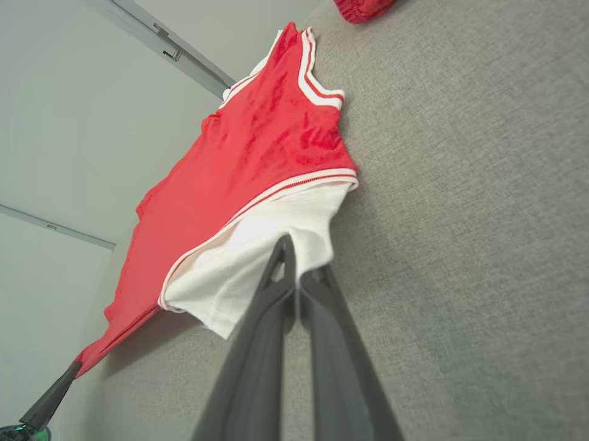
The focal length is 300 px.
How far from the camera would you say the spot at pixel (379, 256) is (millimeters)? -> Close to 158 mm.
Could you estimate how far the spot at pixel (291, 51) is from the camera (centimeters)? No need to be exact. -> 30 cm.
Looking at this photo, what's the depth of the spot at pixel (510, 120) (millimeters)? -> Close to 132 mm.
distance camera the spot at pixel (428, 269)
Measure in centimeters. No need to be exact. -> Depth: 14 cm.
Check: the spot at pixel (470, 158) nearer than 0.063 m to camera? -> No
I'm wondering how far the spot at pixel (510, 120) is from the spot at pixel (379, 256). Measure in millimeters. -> roughly 84 mm
